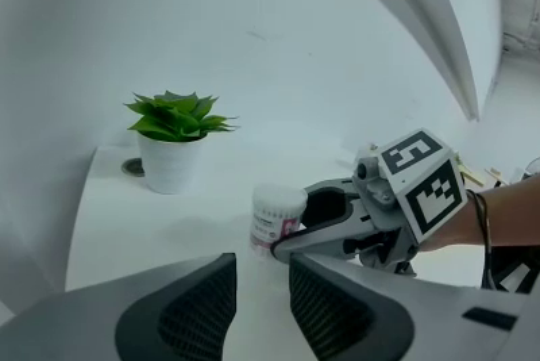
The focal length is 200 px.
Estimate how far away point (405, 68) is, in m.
0.812
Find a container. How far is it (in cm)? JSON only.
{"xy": [278, 212], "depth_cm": 18.2}
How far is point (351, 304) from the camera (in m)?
0.061
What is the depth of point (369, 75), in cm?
69.4
